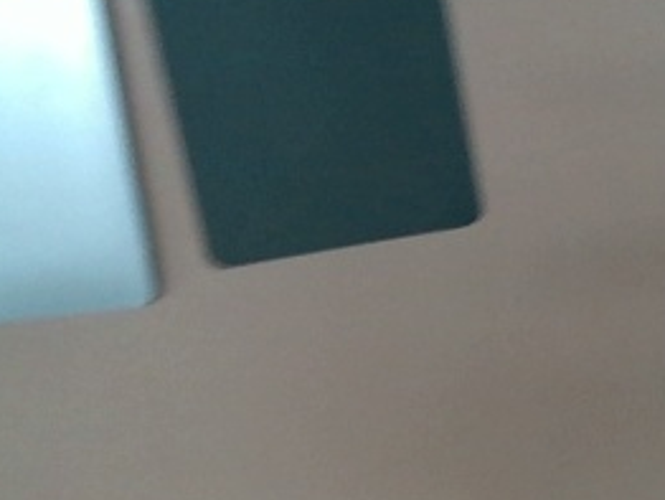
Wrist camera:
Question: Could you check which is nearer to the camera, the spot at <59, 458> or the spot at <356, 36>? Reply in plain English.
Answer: The spot at <356, 36>, by the look of it.

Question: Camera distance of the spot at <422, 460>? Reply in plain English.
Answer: It's about 60.0cm away.

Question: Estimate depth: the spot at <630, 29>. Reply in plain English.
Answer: About 52.5cm from the camera.

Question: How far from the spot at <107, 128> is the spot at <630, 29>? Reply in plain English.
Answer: Close to 29.4cm.

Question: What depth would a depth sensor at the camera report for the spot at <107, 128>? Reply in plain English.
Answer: The depth is 56.4cm.

